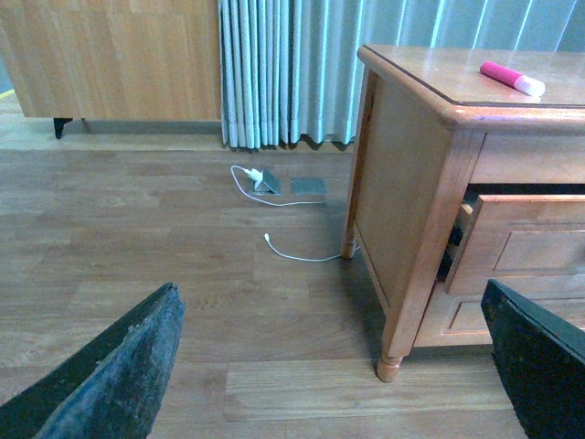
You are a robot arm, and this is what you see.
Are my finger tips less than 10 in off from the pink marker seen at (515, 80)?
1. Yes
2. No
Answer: 2. No
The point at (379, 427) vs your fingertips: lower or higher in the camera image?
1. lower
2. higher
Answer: 1. lower
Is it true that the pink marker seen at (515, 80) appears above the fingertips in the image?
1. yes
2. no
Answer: 1. yes
